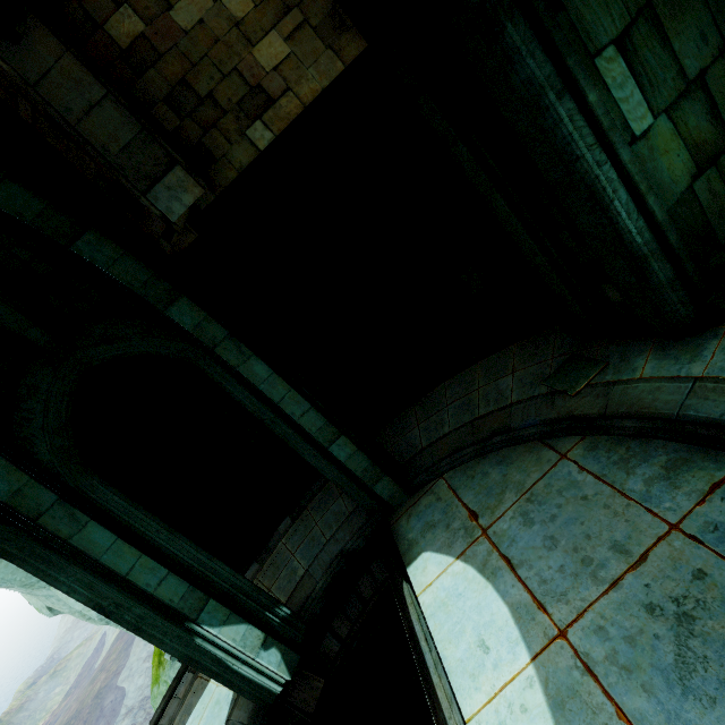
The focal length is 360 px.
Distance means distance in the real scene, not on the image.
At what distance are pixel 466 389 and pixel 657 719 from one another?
5936 mm

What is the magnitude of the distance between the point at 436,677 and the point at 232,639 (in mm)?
3152

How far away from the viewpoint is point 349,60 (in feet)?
18.0

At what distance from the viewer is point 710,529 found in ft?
11.6

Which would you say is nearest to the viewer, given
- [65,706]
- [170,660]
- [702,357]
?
[702,357]

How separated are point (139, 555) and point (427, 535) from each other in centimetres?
440

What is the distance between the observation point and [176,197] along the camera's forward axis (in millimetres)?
5008

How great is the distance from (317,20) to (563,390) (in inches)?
270

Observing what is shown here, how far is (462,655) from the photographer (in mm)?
4320

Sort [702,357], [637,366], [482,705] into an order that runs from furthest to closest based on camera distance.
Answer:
[637,366]
[702,357]
[482,705]

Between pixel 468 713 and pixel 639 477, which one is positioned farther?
pixel 639 477

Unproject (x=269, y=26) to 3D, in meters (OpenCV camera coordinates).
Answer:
(-1.35, -4.84, 5.23)

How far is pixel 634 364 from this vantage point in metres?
5.52

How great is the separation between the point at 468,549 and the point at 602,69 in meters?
6.53

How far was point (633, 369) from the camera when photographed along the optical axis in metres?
5.46

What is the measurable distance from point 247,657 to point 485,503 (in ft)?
14.8

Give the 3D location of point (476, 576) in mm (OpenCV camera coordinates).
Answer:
(1548, 2904, 4930)

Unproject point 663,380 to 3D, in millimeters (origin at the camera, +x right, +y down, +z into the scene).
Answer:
(4139, 242, 4988)

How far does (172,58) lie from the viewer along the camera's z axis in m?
5.11

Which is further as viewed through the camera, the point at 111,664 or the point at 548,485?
the point at 111,664

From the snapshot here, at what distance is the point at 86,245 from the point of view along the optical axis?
4477mm

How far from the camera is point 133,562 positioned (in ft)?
17.0

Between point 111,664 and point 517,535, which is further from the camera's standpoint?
point 111,664
